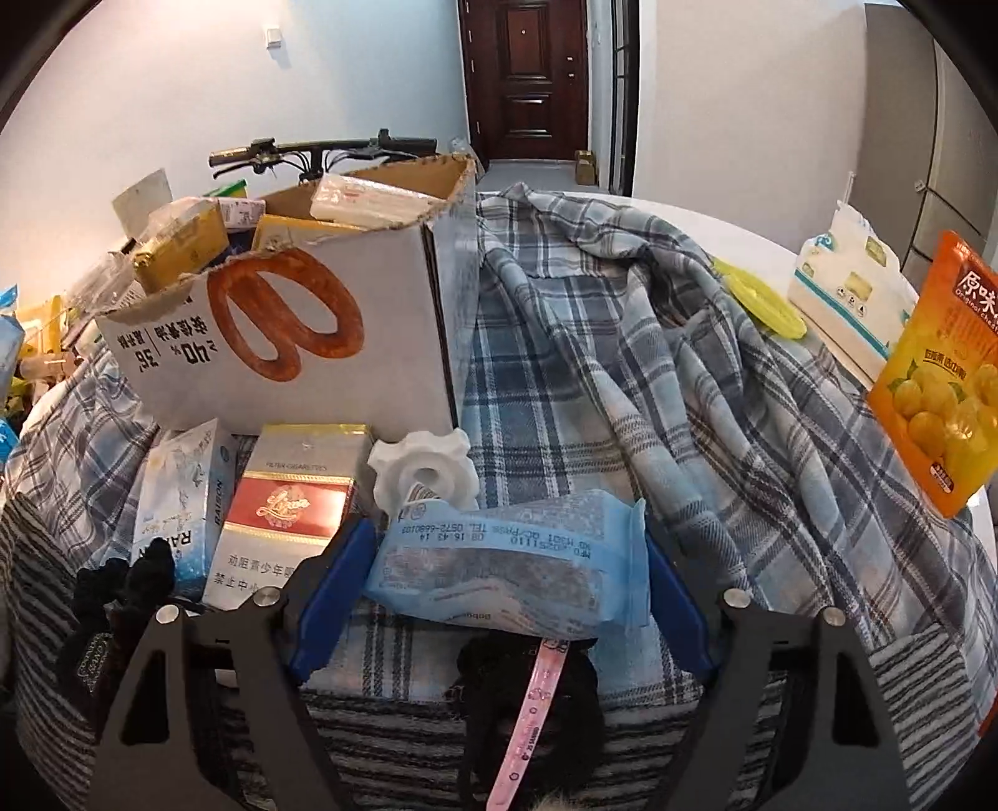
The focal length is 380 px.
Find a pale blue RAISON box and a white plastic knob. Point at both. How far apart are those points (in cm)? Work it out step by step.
Pale blue RAISON box: at (180, 493), depth ≈ 12.9 cm
White plastic knob: at (424, 473), depth ≈ 13.0 cm
Difference in the image plane ≈ 12.2 cm
Depth difference = 13.0 - 12.9 = 0.1 cm
Straight-line distance = √(difference in the image plane² + depth difference²) = √(12.2² + 0.1²) = 12.2 cm
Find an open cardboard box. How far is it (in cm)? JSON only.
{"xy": [293, 350], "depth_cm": 12.9}
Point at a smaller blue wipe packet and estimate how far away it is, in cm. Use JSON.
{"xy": [506, 560], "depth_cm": 9.1}
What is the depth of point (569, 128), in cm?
297.0
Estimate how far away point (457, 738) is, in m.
0.085
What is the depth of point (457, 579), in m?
0.093
